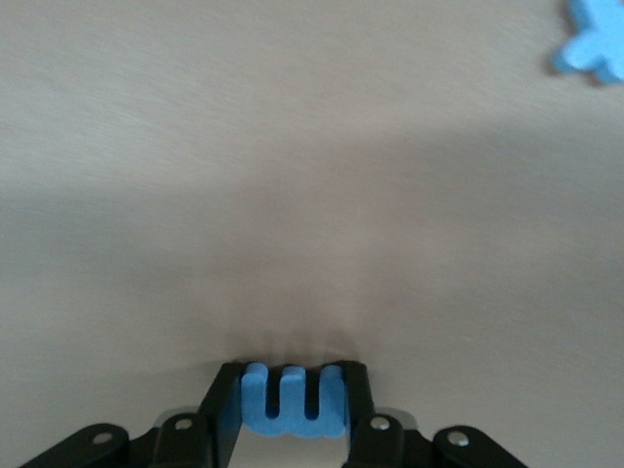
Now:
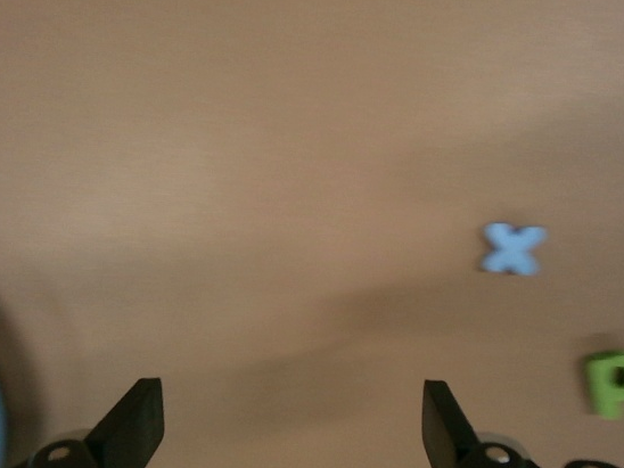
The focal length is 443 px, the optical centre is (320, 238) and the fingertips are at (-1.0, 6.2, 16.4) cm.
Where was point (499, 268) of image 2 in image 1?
[584, 63]
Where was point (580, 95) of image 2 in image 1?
out of view
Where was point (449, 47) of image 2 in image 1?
out of view
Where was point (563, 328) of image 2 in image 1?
out of view
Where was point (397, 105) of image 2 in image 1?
out of view
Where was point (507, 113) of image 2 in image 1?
out of view
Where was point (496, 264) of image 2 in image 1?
[581, 55]
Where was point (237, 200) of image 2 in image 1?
out of view
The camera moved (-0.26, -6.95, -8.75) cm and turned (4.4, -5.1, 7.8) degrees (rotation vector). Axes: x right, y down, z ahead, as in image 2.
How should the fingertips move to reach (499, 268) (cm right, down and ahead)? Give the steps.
Match in image 1: (584, 63)
Lens distortion: small
Corrected for the turn = (584, 63) rotated by (-4.4, 5.1, -7.8) degrees = (606, 55)
Parallax in y = 55 − 268 = -213 px
Pixels from centre = 55 − 238 = -183 px
Depth = (focal length × move down − pixels from centre × move ahead) / parallax = (443 × (-6.95) − (-183) × (-8.75)) / (-213) = (-3078.85 − 1601.25) / (-213) = -4680.1 / (-213) = 22.0 cm
Right of the camera = (x − centre x) × depth / focal length = (499 − 320) × 22.0 / 443 = 8.9 cm
Down from the camera = (y − centre y) × depth / focal length = (268 − 238) × 22.0 / 443 = 1.5 cm
Offset = (right, down, depth) − fingertips = (8.9, 1.5, 22.0) − (-1.0, 6.2, 16.4) = (9.9, -4.7, 5.6) cm
Is that point where the fingertips would close? no
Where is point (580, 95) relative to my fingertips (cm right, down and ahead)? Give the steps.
Match in image 1: out of view, so can't triangulate
Depth ≈ 20.6 cm
Right of the camera = (x − centre x) × depth / focal length = (580 − 320) × 20.6 / 443 = 12.1 cm
Down from the camera = (y − centre y) × depth / focal length = (95 − 238) × 20.6 / 443 = -6.6 cm
Offset = (right, down, depth) − fingertips = (12.1, -6.6, 20.6) − (-1.0, 6.2, 16.4) = (13.1, -12.8, 4.2) cm
Is that point where the fingertips would close? no
